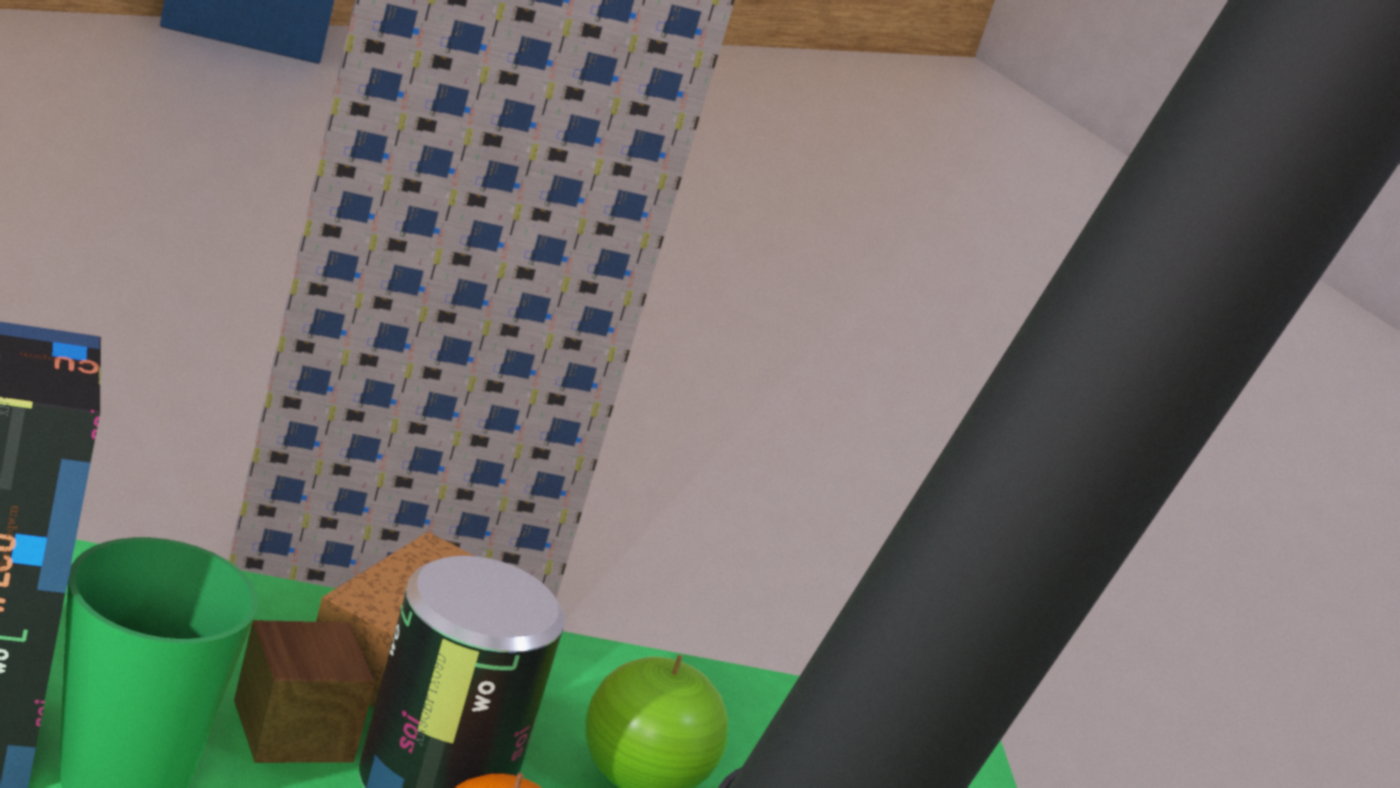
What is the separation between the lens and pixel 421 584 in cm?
108.3

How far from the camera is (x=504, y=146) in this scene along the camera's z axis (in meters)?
2.50

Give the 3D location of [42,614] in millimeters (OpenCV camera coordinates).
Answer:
(-277, 93, 1009)

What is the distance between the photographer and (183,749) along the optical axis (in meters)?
1.04

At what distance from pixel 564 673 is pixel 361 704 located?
16.1cm

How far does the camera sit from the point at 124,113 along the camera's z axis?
12.592 ft

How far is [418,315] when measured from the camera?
2586 mm

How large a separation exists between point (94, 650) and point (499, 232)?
1566 mm

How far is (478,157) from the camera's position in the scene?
8.229ft

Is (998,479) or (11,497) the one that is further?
(11,497)

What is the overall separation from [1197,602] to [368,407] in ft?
4.33

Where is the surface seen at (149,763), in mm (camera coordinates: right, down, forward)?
(-239, 160, 1038)

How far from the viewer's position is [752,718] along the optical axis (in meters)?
1.27

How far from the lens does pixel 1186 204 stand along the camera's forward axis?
65.7 centimetres

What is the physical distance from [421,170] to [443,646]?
1.50 m

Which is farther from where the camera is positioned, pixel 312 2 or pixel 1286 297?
pixel 312 2

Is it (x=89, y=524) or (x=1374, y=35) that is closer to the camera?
(x=1374, y=35)

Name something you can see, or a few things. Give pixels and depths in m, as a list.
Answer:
- cup [140, 680]: 1.011 m
- can [462, 675]: 1.066 m
